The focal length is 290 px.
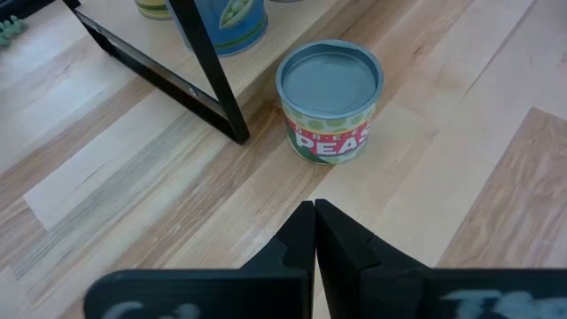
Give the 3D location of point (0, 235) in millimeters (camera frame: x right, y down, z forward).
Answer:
(-210, 53, 210)

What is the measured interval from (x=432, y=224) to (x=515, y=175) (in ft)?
0.224

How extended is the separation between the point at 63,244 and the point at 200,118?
13.5cm

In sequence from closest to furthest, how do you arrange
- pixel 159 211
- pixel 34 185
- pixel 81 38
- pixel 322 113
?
pixel 322 113
pixel 159 211
pixel 34 185
pixel 81 38

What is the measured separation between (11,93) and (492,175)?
42.6 cm

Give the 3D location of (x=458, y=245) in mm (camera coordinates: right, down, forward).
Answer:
(105, 50, 174)

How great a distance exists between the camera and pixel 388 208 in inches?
7.44

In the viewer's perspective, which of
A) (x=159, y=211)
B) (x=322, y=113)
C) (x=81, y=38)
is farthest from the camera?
(x=81, y=38)

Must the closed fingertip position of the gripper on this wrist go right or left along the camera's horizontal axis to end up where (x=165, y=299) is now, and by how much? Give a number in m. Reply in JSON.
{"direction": "left", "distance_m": 0.026}

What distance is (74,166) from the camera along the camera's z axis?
0.232 metres

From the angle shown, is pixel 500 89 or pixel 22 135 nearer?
pixel 500 89

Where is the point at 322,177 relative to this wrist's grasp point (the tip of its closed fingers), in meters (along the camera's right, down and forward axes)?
(0.015, -0.009, 0.095)

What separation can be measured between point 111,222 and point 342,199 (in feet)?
0.545

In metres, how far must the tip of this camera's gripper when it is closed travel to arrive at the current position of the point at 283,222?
0.087

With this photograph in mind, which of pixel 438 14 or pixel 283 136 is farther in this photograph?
pixel 438 14

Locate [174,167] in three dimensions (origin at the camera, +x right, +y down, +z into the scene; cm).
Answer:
(-8.6, 0.3, 22.2)

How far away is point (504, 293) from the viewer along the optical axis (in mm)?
36

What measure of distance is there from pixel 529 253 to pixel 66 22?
0.480 m

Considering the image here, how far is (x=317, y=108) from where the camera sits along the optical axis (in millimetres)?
170

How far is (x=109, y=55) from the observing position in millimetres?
292

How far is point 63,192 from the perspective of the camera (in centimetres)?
22.2

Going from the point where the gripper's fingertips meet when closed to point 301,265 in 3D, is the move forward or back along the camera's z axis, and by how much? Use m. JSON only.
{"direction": "back", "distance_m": 0.050}

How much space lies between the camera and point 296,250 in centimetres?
6.6

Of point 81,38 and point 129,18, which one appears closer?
point 129,18

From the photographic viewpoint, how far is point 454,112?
218 millimetres

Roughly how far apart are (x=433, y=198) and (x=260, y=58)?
15.2 centimetres

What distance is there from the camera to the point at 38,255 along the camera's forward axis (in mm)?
200
